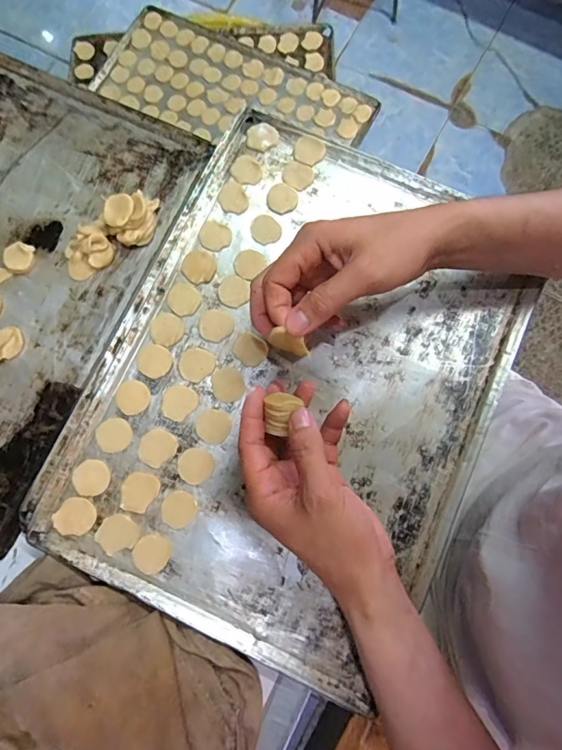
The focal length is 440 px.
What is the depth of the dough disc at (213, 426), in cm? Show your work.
Endpoints: (195, 426), (231, 426)
Physical span ≈ 3.3 cm
Apparent span = 231 - 195 = 36 px
Depth = focal length × physical span / apparent span = 440 × 3.3 / 36 = 40.3 cm
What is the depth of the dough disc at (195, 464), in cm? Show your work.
Endpoints: (195, 447), (195, 485)
Physical span ≈ 3.4 cm
Apparent span = 485 - 447 = 38 px
Depth = focal length × physical span / apparent span = 440 × 3.4 / 38 = 39.4 cm
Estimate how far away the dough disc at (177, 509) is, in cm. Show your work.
Endpoints: (179, 490), (179, 529)
Physical span ≈ 3.4 cm
Apparent span = 529 - 490 = 39 px
Depth = focal length × physical span / apparent span = 440 × 3.4 / 39 = 38.4 cm
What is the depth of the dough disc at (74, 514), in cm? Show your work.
Endpoints: (51, 516), (97, 516)
Physical span ≈ 3.9 cm
Apparent span = 97 - 51 = 46 px
Depth = focal length × physical span / apparent span = 440 × 3.9 / 46 = 37.3 cm
